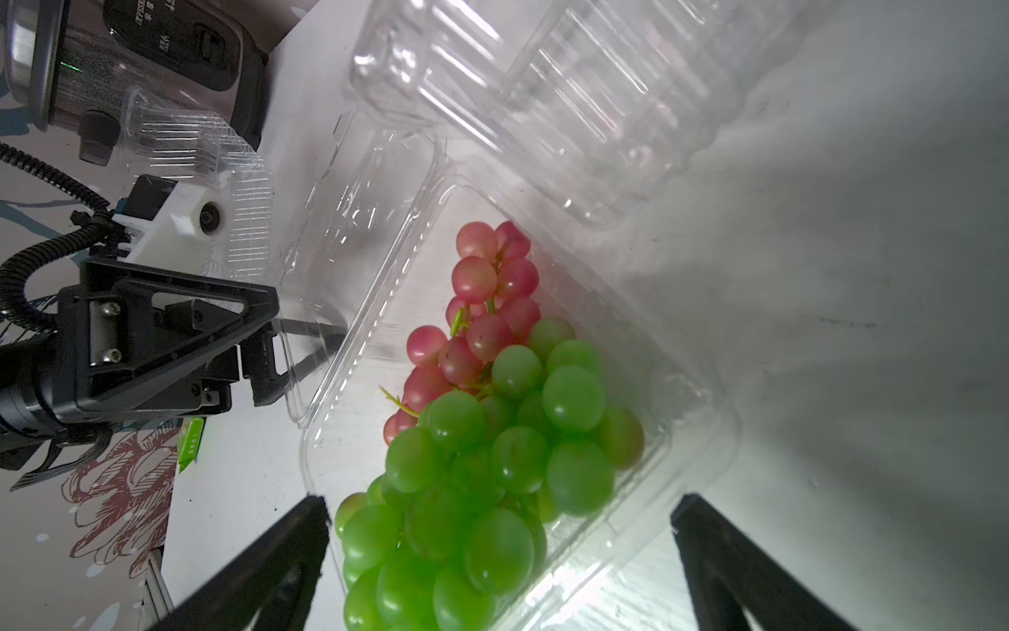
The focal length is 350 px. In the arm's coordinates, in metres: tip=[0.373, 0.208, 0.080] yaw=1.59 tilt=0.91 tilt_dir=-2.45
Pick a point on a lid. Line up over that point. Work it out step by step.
Lid: pixel (590, 90)
Going straight down, the gripper lands at: (604, 470)
Gap right in the picture ~ 0.005 m, after correcting for the viewing angle (in raw pixels, the point is left of the landing spot)
Gap up in the picture ~ 0.161 m
Picture right, in the arm's axes = (cos(yaw), sin(yaw)) = (cos(1.59), sin(1.59)) = (-0.019, 1.000)
Picture up, in the arm's axes = (-sin(yaw), cos(yaw)) = (-1.000, -0.019)
Move = gap right * picture right + gap up * picture up = 0.005 * (-0.019, 1.000) + 0.161 * (-1.000, -0.019) = (-0.161, 0.002) m
Target = tip + move = (0.373, 0.208) + (-0.161, 0.002) = (0.212, 0.210) m
Distance to move = sqrt((-0.161)**2 + 0.002**2) = 0.161 m
Already lined up (within 0.02 m)? 0.161 >= 0.02, so no
